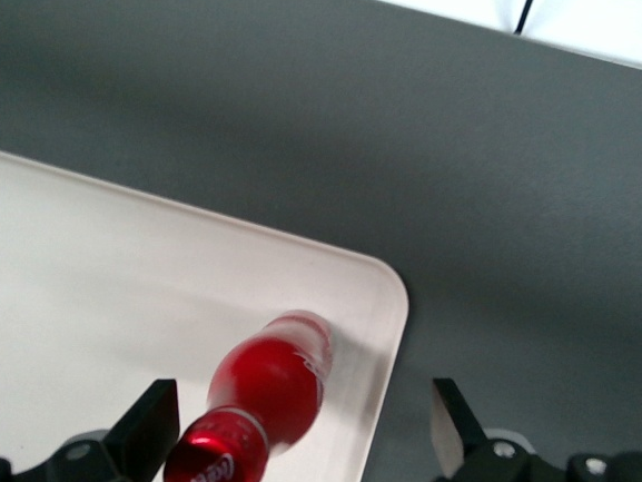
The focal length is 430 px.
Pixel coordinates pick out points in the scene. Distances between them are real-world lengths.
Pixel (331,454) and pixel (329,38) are 31 cm apart.
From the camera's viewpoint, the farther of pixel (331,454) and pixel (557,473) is pixel (331,454).
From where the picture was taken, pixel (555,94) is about 31 cm away.
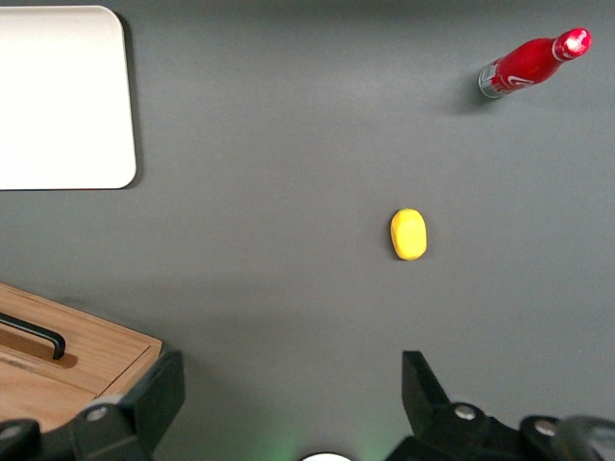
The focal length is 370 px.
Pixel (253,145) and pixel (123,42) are 25 cm apart.
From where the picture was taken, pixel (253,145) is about 58 cm away.
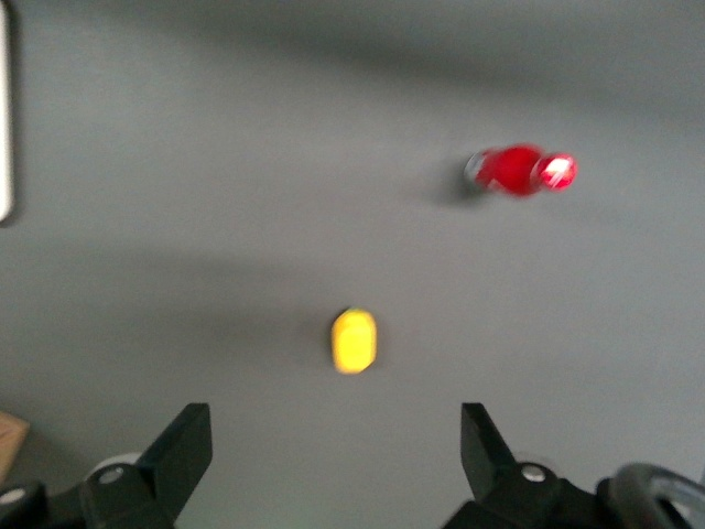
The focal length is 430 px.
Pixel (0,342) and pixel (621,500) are 67 cm apart.
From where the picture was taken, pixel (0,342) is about 52 cm away.
